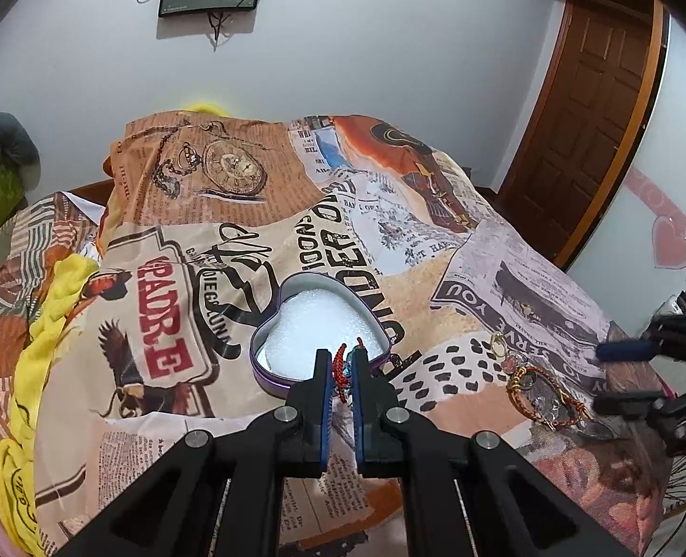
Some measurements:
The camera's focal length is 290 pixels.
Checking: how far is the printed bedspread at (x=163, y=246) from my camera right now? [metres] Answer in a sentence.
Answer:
In this image, the depth of the printed bedspread at (x=163, y=246) is roughly 0.357 m.
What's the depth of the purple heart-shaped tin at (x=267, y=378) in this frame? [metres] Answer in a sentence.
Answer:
From the viewpoint of this photo, the purple heart-shaped tin at (x=267, y=378) is 0.180 m away.
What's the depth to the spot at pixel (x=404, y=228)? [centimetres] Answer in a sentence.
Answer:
Looking through the camera, the spot at pixel (x=404, y=228) is about 34.7 cm away.
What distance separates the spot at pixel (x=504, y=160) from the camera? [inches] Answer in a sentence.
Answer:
The camera is separated from the spot at pixel (x=504, y=160) by 73.1 in.
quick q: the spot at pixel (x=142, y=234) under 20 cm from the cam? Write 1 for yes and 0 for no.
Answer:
0
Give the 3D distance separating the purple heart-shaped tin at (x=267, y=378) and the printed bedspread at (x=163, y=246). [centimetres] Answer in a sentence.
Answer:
The segment joining the purple heart-shaped tin at (x=267, y=378) and the printed bedspread at (x=163, y=246) has a length of 29.4 cm.
